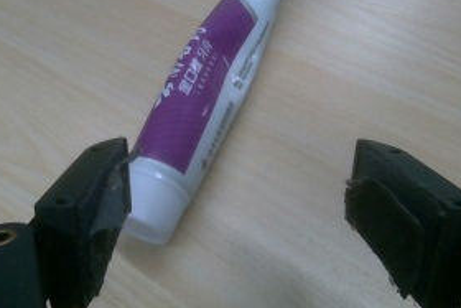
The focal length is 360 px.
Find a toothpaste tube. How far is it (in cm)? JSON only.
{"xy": [208, 83], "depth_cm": 16.2}
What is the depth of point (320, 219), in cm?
15.1
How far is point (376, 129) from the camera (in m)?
0.17
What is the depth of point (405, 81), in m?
0.19
